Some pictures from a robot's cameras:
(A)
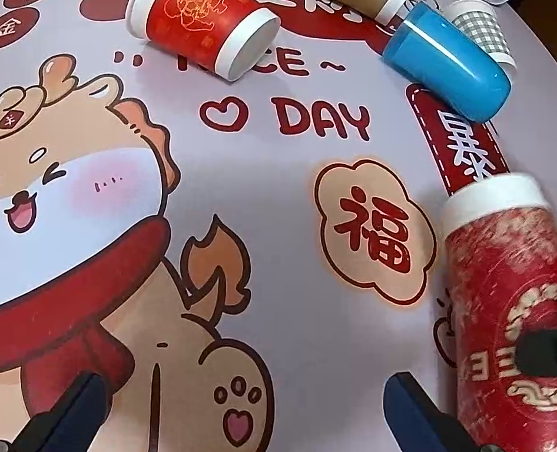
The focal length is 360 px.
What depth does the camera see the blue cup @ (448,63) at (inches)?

Around 9.7 in.

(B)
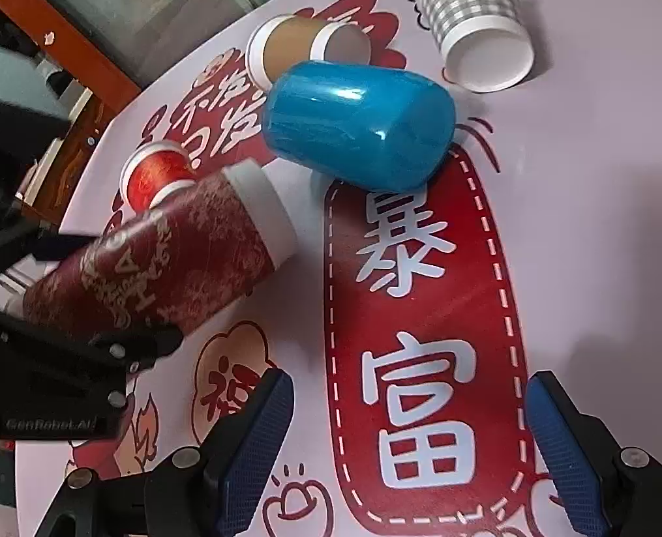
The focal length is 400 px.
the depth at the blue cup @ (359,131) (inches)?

Estimated at 7.5 in.

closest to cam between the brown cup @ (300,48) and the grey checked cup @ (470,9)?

It's the grey checked cup.

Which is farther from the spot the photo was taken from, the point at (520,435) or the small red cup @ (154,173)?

The small red cup @ (154,173) is further.

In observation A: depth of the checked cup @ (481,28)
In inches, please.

Roughly 11.4 in from the viewpoint.

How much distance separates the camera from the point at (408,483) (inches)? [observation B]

Looks like 6.1 in.

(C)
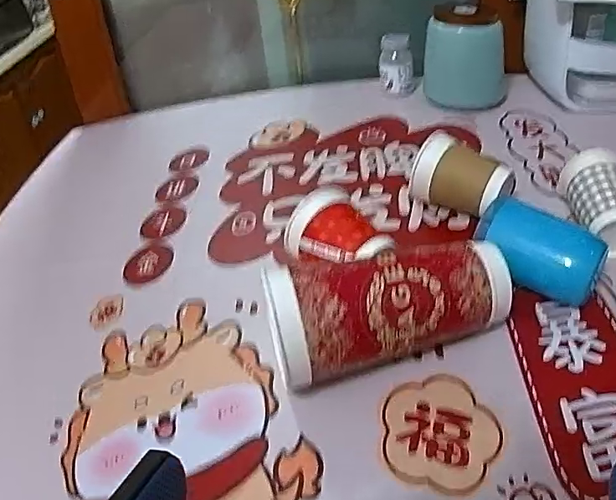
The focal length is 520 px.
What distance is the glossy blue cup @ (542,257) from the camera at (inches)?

Estimated at 14.7 in.

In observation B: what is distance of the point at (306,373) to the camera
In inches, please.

Close to 8.1 in.

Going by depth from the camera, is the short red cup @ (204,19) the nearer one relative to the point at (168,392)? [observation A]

nope

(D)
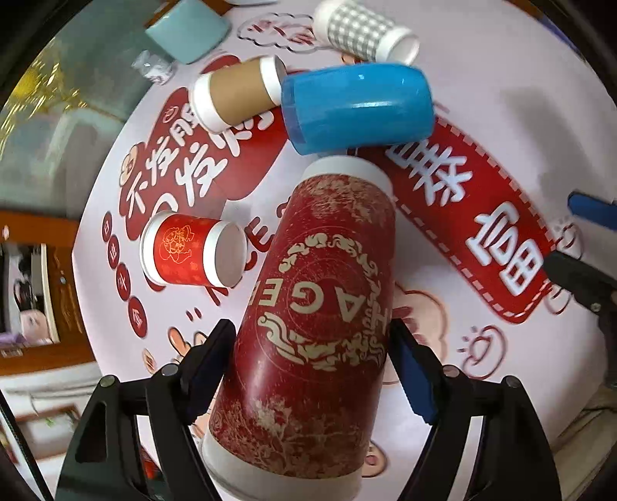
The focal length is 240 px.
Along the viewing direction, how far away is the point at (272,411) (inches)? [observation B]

Close to 4.2 in.

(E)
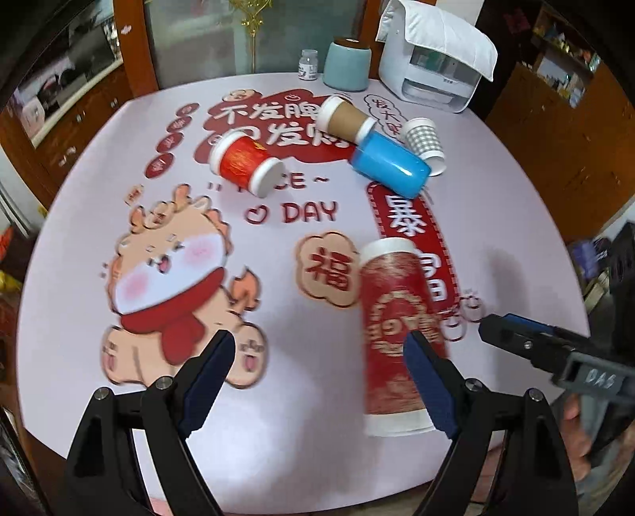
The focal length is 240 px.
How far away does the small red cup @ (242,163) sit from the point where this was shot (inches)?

I'd say 10.3 in.

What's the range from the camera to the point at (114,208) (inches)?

The point at (114,208) sits about 11.1 in away.

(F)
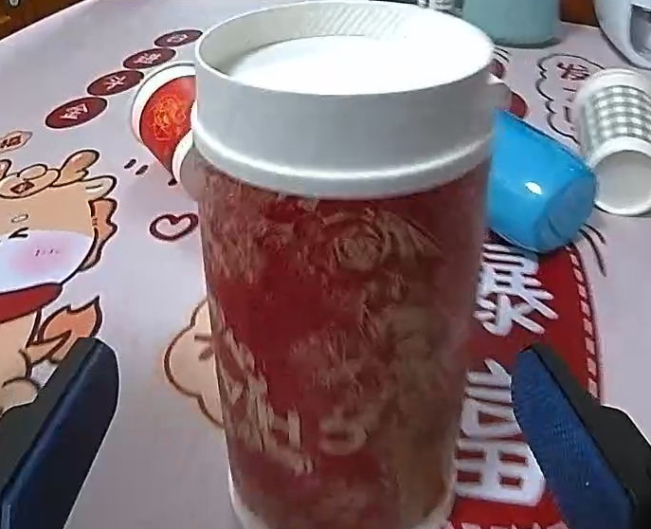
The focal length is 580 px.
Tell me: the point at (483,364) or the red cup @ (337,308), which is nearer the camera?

The red cup @ (337,308) is in front.

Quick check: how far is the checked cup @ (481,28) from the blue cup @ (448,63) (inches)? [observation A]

Close to 4.6 in.

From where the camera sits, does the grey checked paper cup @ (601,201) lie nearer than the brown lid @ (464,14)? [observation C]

yep

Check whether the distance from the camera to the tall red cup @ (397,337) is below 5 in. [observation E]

nope

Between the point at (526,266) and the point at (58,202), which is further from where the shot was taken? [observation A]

That's the point at (58,202).

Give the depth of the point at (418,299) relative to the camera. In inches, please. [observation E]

The depth is 7.5 in.

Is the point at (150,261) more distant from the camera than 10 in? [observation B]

nope

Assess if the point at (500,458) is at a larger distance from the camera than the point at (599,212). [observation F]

nope

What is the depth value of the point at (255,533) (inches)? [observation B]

It's about 7.2 in away.

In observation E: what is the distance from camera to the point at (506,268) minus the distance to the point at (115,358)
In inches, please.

It's 4.3 in farther away.

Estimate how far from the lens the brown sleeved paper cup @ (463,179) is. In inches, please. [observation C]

The camera is 18.3 in from the brown sleeved paper cup @ (463,179).

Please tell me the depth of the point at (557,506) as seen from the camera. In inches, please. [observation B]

I'd estimate 4.6 in.

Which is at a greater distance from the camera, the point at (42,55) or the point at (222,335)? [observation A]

The point at (42,55), I'd say.

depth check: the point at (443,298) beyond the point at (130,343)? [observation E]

yep

